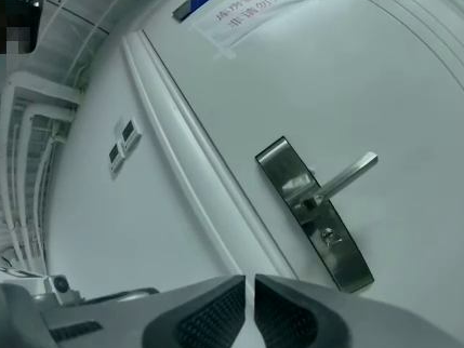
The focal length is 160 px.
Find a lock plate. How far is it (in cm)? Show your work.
Position in the image: (280, 162)
Opposite edges: (301, 226), (332, 206)
Size in the image = √((332 − 301)² + (226 − 206)²) = 37 px
Actual size ≈ 6.5 cm
Depth = focal length × actual size ÷ size in the image = 160 × 6.5 ÷ 37 = 28.1 cm
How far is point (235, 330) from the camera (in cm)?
8.9
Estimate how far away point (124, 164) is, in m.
0.464
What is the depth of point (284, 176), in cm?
29.0
